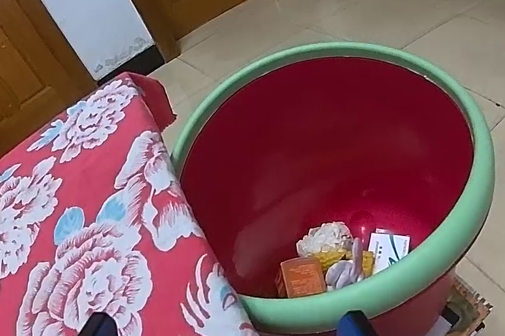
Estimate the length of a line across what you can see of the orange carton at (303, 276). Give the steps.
Real size ≈ 5.1 cm
Opposite edges: (276, 281), (323, 273)
Apparent size = √((323 − 276)² + (281 − 273)²) = 48 px
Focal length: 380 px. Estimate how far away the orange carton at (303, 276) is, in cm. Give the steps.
Depth = focal length × real size / apparent size = 380 × 5.1 / 48 = 40.4 cm
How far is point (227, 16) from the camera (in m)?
1.968
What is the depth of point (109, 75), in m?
1.745
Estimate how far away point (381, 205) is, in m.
0.432
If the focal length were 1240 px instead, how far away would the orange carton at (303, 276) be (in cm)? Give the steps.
Depth = focal length × real size / apparent size = 1240 × 5.1 / 48 = 131.8 cm
